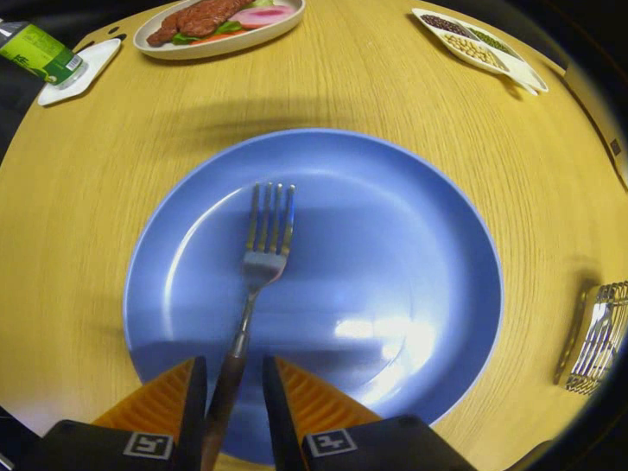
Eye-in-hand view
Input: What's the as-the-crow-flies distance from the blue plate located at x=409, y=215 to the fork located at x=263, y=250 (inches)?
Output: 3.5 inches
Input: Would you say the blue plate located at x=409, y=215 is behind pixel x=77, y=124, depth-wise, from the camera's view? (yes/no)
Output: No
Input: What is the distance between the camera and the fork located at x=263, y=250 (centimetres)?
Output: 15.7 centimetres
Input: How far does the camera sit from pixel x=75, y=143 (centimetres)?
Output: 20.4 centimetres
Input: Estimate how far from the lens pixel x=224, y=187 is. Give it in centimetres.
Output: 16.0 centimetres
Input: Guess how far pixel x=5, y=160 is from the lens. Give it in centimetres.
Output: 21.9 centimetres
